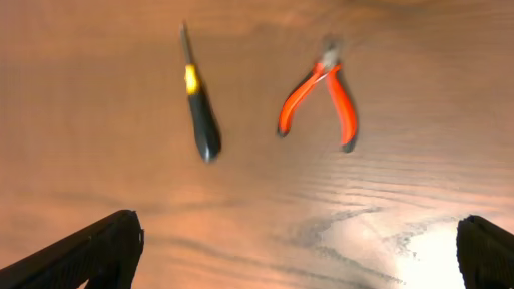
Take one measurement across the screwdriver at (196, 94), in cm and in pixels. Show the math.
Actual span: about 14.8 cm
Edge pixels: (180, 29), (213, 160)
Span in pixels = sqrt((213 - 180)^2 + (160 - 29)^2) = 135 px
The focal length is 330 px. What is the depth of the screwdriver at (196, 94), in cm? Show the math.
Distance = focal length * actual span / span in pixels = 330 * 14.8 / 135 = 36.2 cm
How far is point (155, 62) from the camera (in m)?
0.371
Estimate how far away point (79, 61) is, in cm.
40.3
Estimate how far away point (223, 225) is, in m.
0.360
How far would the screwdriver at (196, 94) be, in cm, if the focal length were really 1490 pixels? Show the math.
Distance = focal length * actual span / span in pixels = 1490 * 14.8 / 135 = 163.3 cm
